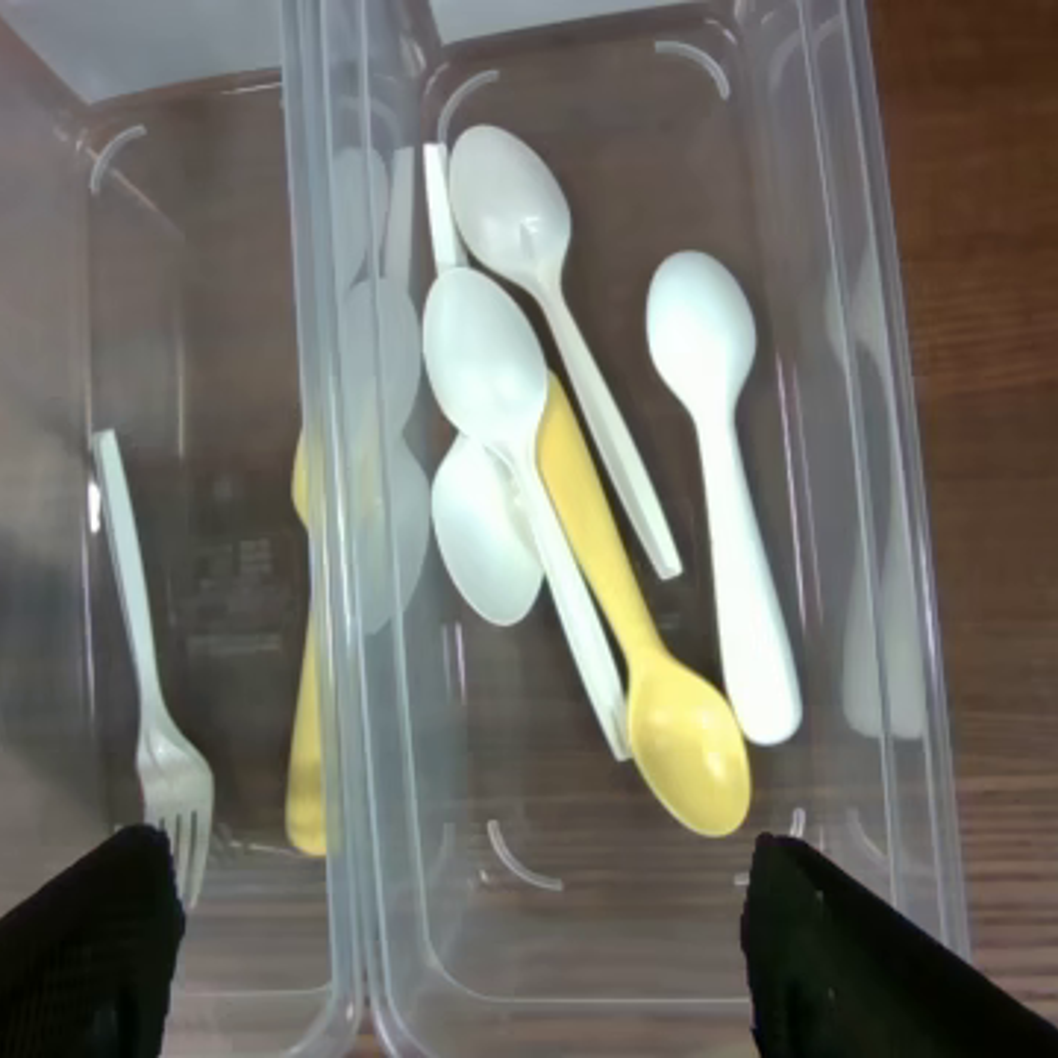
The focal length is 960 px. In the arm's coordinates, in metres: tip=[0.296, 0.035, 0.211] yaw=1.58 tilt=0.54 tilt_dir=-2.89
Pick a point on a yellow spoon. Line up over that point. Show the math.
Yellow spoon: at (680, 724)
Going straight down, the gripper lands at: (559, 694)
Gap right in the picture ≈ 0.038 m
Gap up in the picture ≈ -0.007 m
Picture right, in the arm's axes = (cos(yaw), sin(yaw)) = (cos(1.58), sin(1.58)) = (-0.009, 1.000)
Picture up, in the arm's axes = (-sin(yaw), cos(yaw)) = (-1.000, -0.009)
Move = gap right × picture right + gap up × picture up = 0.038 × (-0.009, 1.000) + (-0.007) × (-1.000, -0.009) = (0.007, 0.038) m
Target = tip + move = (0.296, 0.035) + (0.007, 0.038) = (0.303, 0.073) m
Distance to move = √(0.007² + 0.038²) = 0.039 m
Lined up before the move (within 0.02 m)? 0.039 ≥ 0.02, so no
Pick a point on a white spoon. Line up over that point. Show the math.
White spoon: at (697, 321)
Going straight down, the gripper lands at: (559, 694)
Gap right in the picture ≈ 0.045 m
Gap up in the picture ≈ 0.119 m
Picture right, in the arm's axes = (cos(yaw), sin(yaw)) = (cos(1.58), sin(1.58)) = (-0.009, 1.000)
Picture up, in the arm's axes = (-sin(yaw), cos(yaw)) = (-1.000, -0.009)
Move = gap right × picture right + gap up × picture up = 0.045 × (-0.009, 1.000) + 0.119 × (-1.000, -0.009) = (-0.119, 0.044) m
Target = tip + move = (0.296, 0.035) + (-0.119, 0.044) = (0.177, 0.079) m
Distance to move = √((-0.119)² + 0.044²) = 0.127 m
Lined up before the move (within 0.02 m)? 0.127 ≥ 0.02, so no
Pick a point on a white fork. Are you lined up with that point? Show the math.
White fork: at (177, 777)
Going straight down, the gripper lands at: (559, 694)
Gap right in the picture ≈ -0.130 m
Gap up in the picture ≈ -0.030 m
Picture right, in the arm's axes = (cos(yaw), sin(yaw)) = (cos(1.58), sin(1.58)) = (-0.009, 1.000)
Picture up, in the arm's axes = (-sin(yaw), cos(yaw)) = (-1.000, -0.009)
Move = gap right × picture right + gap up × picture up = -0.130 × (-0.009, 1.000) + (-0.030) × (-1.000, -0.009) = (0.031, -0.130) m
Target = tip + move = (0.296, 0.035) + (0.031, -0.130) = (0.327, -0.095) m
Distance to move = √(0.031² + (-0.130)²) = 0.134 m
Lined up (within 0.02 m)? 0.134 ≥ 0.02, so no
